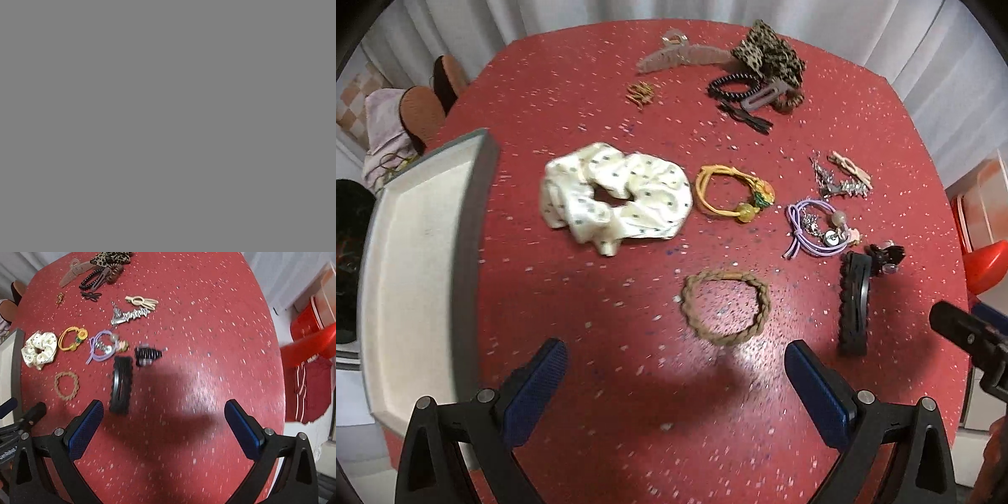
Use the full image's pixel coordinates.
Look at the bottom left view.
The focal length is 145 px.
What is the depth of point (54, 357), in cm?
22.2
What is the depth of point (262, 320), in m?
0.201
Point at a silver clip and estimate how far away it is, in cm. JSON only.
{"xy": [130, 314], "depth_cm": 21.3}
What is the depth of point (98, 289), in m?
0.248
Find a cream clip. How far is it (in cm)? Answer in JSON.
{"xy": [142, 302], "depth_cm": 22.1}
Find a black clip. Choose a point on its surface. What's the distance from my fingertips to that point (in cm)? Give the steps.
Where the fingertips would meet: at (164, 400), depth ~ 12.9 cm
Black clip: at (121, 384), depth ~ 19.0 cm
Ahead = object depth - fingertip depth = 19.0 - 12.9 = 6.1 cm
Right of the fingertips ~ -5.8 cm
Down from the fingertips ~ -0.4 cm
Straight-line distance = sqrt(ahead**2 + right**2 + down**2) = sqrt(6.1**2 + (-5.8)**2 + (-0.4)**2) = 8.4 cm
